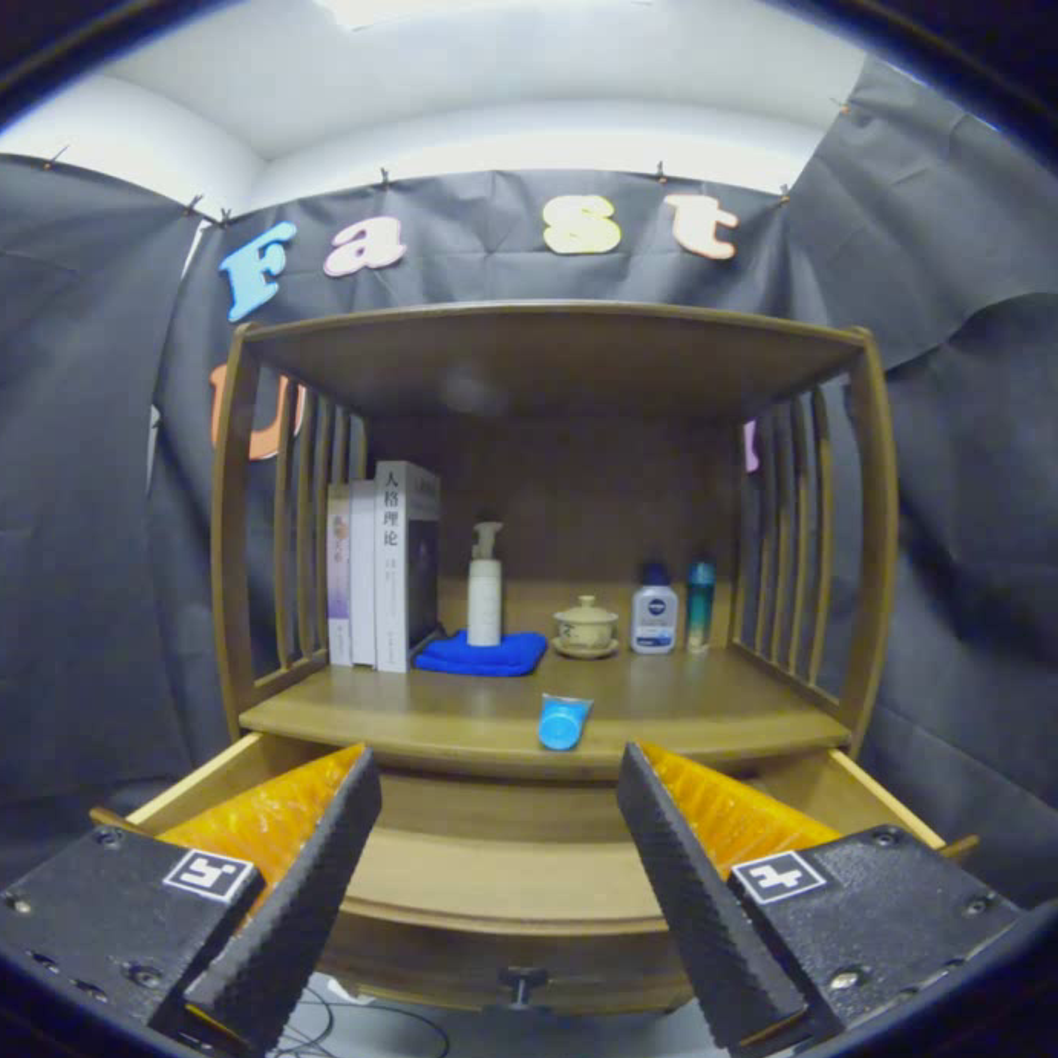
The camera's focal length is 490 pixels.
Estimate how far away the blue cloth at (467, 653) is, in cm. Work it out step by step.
Real size ≈ 15.2 cm
Endpoints: (417, 652), (542, 655)
Size in pixels = √((542 − 417)² + (655 − 652)²) = 125 px
Depth = focal length × real size ÷ size in pixels = 490 × 15.2 ÷ 125 = 59.6 cm
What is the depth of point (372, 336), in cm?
37.1
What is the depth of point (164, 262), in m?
0.782
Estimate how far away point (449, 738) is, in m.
0.370
